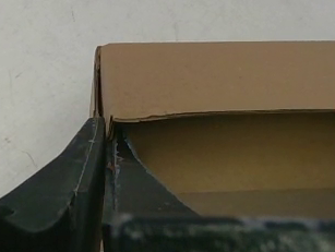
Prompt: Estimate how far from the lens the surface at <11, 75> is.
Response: 35.4 centimetres

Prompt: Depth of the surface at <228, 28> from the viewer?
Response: 41.4 centimetres

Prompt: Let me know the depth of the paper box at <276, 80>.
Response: 15.5 centimetres

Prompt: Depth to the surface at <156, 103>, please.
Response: 13.8 centimetres

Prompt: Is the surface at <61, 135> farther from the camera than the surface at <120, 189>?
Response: Yes

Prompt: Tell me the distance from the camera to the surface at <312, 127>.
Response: 17.7 centimetres

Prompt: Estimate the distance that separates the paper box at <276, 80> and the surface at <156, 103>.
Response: 4.6 centimetres

